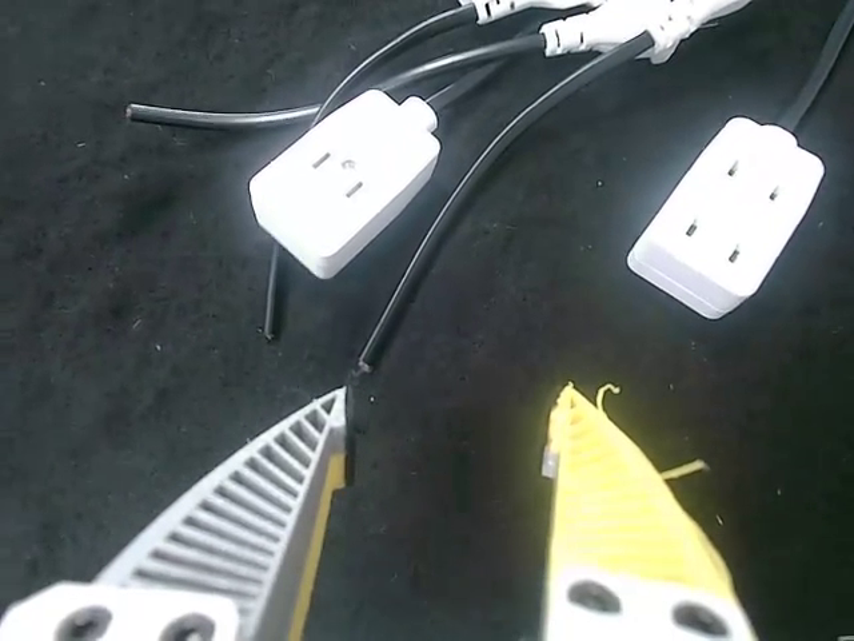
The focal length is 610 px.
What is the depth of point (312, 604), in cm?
15.4
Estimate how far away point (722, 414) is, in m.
0.157
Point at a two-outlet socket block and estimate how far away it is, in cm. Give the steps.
Location: (727, 214)
Opposite edges: (674, 296), (791, 134)
Size in pixels = √((791 − 674)² + (296 − 134)²) = 200 px
Physical size ≈ 5.3 cm
Distance from the camera = focal length × physical size / size in pixels = 610 × 5.3 / 200 = 16.2 cm
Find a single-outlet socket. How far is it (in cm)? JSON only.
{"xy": [344, 180], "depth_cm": 16.2}
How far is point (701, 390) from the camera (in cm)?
15.9
